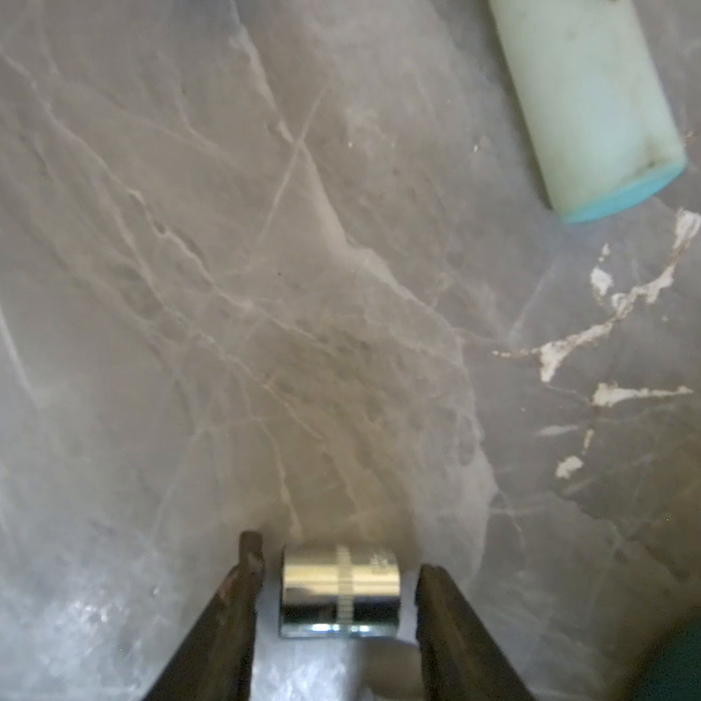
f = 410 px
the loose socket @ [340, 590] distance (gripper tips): 0.007 metres.
